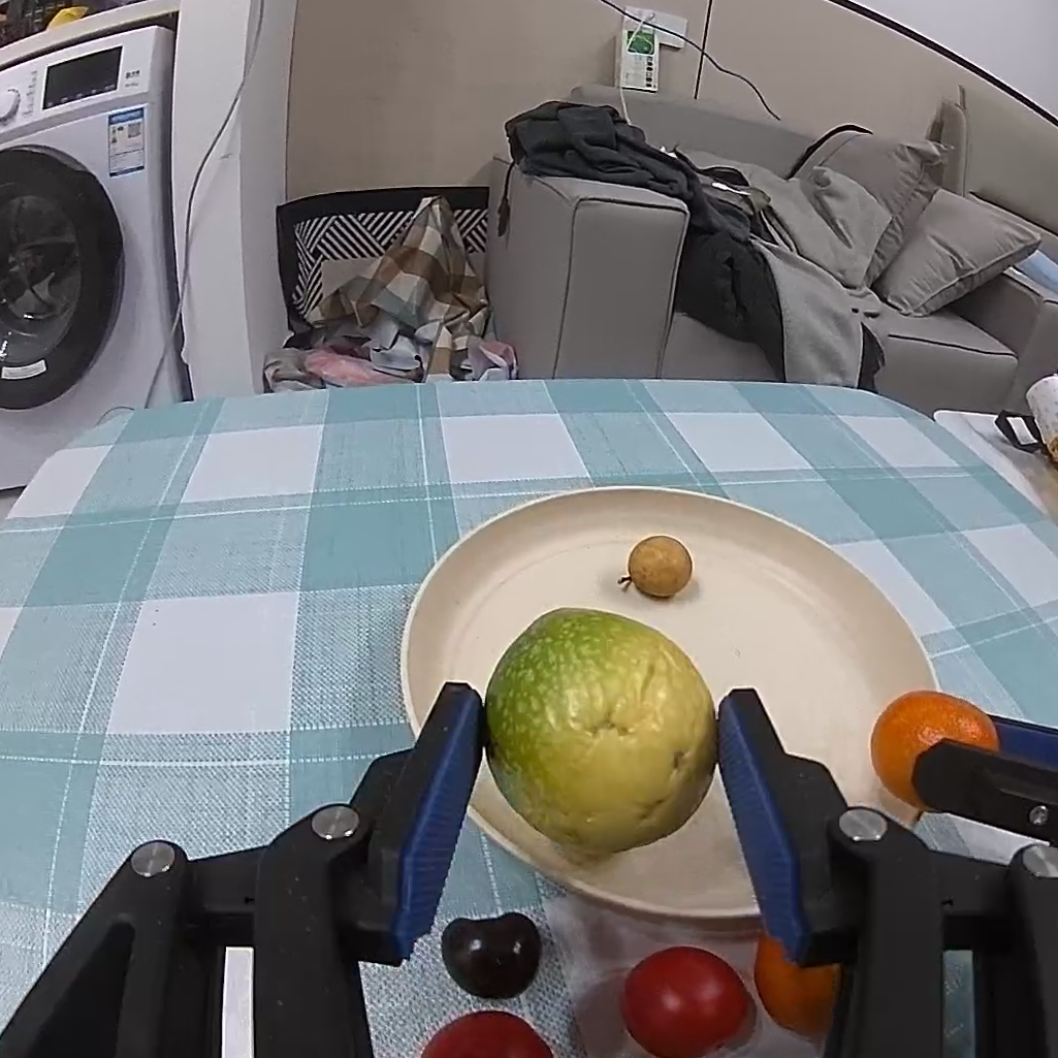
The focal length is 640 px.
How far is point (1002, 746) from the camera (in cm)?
16.0
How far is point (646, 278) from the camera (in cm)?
89.6
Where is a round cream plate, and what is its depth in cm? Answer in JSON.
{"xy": [773, 613], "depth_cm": 26.8}
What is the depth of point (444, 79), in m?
1.174
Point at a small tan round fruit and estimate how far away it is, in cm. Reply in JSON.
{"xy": [659, 567], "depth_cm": 25.7}
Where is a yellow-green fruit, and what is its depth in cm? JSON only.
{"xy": [602, 748], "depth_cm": 10.6}
